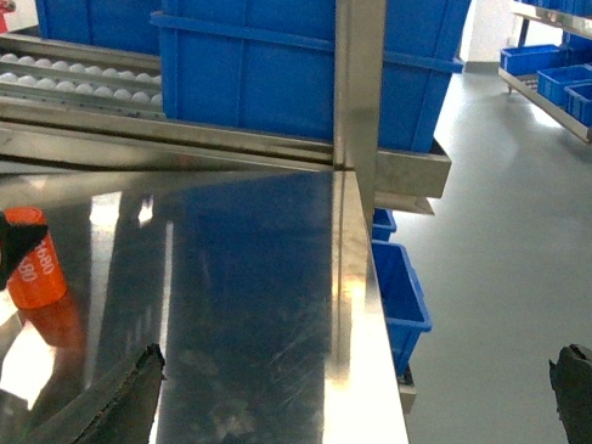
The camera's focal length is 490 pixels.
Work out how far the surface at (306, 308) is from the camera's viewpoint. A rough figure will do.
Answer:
It's 0.45 m away.
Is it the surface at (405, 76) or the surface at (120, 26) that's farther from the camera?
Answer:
The surface at (120, 26) is farther.
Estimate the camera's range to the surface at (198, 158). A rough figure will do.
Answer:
Roughly 0.76 m from the viewpoint.
